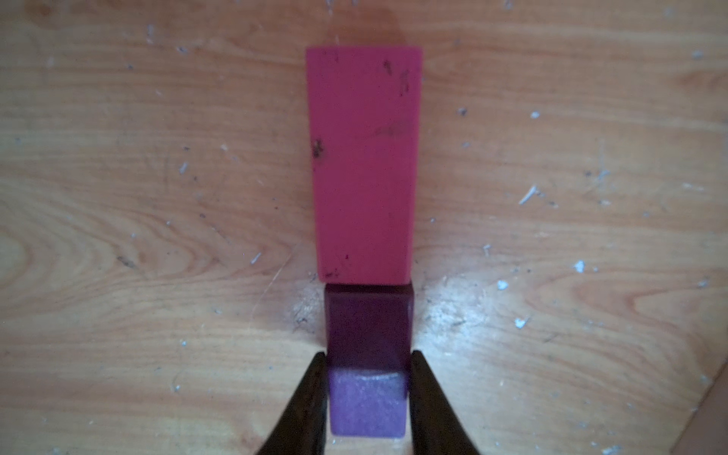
For the magenta painted wooden block at <364, 165> versus the purple painted wooden block at <368, 402>, the item nearer the tool tip is the purple painted wooden block.
